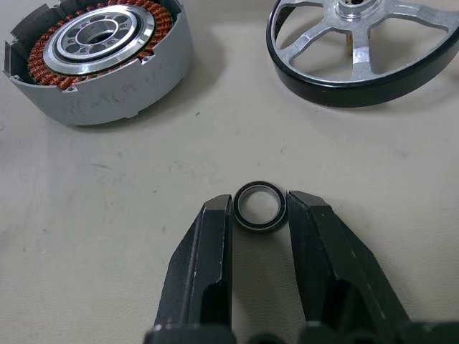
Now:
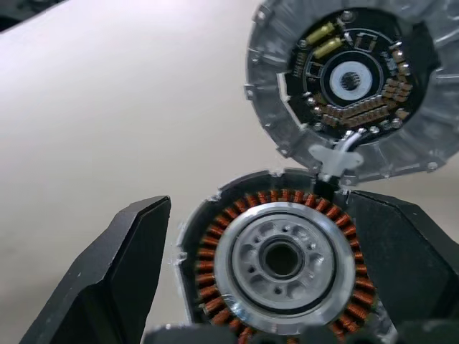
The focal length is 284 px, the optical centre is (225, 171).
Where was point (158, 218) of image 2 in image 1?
on the gripper
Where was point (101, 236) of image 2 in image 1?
on the gripper
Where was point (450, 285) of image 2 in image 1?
on the gripper
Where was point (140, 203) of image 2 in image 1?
on the gripper
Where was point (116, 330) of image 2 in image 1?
on the gripper
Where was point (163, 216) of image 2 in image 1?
on the gripper
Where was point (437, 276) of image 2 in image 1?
on the gripper
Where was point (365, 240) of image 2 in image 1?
on the gripper
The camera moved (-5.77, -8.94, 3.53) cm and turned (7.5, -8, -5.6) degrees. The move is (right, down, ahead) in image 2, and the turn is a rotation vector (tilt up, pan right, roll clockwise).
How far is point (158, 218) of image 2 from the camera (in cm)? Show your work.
Same point in image 1: it moves with the camera, so can't triangulate
Depth ≈ 8.9 cm
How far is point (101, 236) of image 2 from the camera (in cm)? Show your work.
Same point in image 1: it moves with the camera, so can't triangulate
Depth ≈ 6.9 cm
